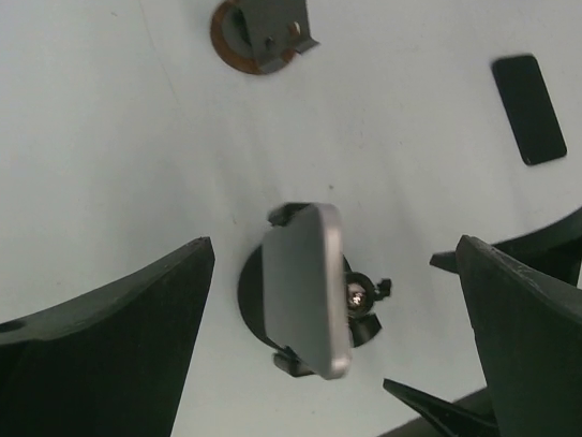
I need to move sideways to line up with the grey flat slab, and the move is 0.015 m left.
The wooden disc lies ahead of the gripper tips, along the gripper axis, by 0.310 m.
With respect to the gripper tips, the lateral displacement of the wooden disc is 0.116 m left.
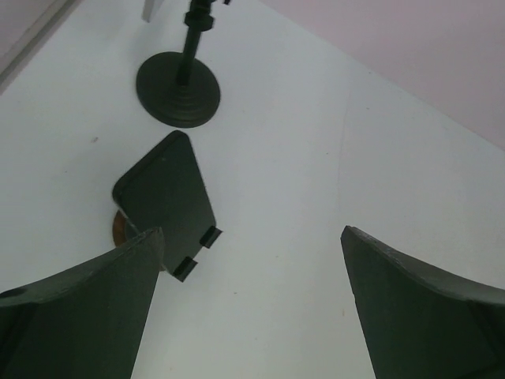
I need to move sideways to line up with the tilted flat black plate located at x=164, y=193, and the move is 0.068 m left.
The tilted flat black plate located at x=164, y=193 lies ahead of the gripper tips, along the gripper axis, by 0.070 m.
